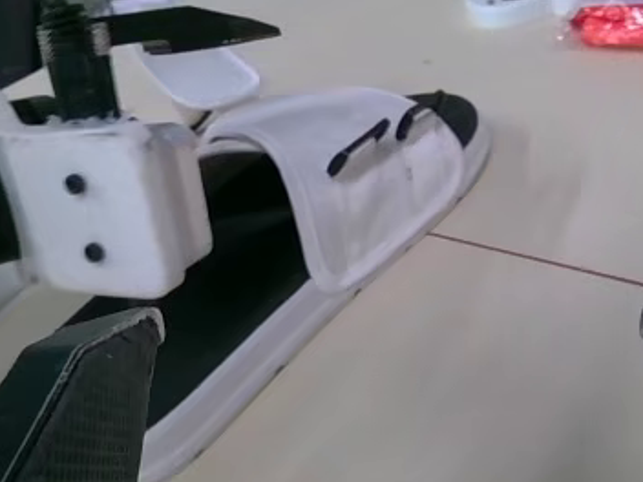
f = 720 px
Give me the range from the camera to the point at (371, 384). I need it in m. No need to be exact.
Maybe 0.25 metres.
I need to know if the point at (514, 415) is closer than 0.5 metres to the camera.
yes
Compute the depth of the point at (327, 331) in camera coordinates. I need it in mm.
That's 280 millimetres.
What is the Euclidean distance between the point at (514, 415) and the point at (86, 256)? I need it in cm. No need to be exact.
My estimate is 14 centimetres.
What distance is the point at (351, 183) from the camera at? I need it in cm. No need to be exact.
I'd say 28 centimetres.
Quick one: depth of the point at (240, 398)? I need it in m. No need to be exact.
Around 0.25 metres.
